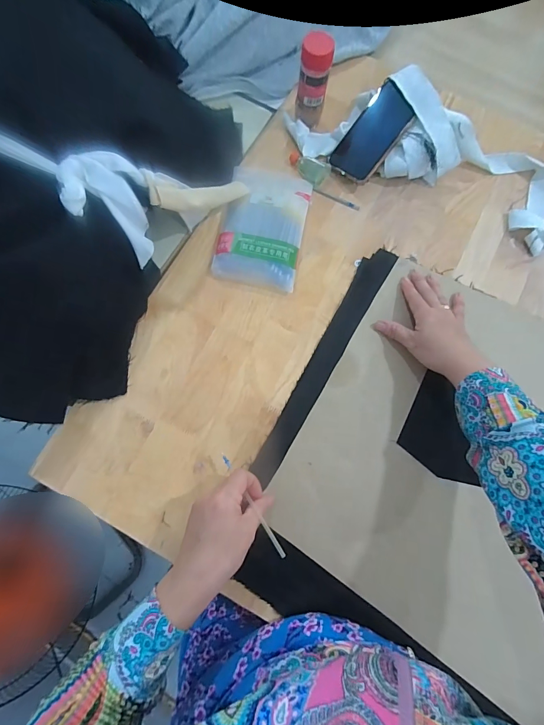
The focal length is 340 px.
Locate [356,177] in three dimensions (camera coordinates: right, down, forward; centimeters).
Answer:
(12.2, -26.5, 49.3)

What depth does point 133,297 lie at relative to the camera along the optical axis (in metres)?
0.431

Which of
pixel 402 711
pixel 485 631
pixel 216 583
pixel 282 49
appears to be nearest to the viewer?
pixel 402 711

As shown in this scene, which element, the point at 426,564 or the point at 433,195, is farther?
the point at 433,195

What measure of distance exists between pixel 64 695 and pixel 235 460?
0.241 metres

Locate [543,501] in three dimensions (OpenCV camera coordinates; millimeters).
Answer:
(220, 113, 279)

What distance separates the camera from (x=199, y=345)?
0.447 metres

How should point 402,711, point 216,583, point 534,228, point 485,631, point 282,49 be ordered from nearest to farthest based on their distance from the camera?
point 402,711
point 216,583
point 485,631
point 534,228
point 282,49

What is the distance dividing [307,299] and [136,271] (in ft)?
0.733

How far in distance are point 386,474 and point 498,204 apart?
0.435 metres

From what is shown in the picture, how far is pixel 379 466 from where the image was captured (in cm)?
41.0

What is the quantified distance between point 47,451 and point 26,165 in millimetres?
310

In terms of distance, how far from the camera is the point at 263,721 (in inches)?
8.55

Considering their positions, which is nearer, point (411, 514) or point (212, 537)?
point (212, 537)

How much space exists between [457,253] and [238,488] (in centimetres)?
43.6

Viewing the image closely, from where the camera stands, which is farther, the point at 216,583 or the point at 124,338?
the point at 124,338

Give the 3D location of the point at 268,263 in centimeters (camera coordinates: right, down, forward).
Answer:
(-0.4, -13.3, 46.0)

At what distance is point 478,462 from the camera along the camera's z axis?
33.9 centimetres

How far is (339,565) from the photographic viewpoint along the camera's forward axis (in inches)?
15.17

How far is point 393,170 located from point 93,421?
531 mm

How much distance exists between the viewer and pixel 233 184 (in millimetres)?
481

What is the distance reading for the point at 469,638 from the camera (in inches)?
14.56

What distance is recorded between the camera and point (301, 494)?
406 millimetres
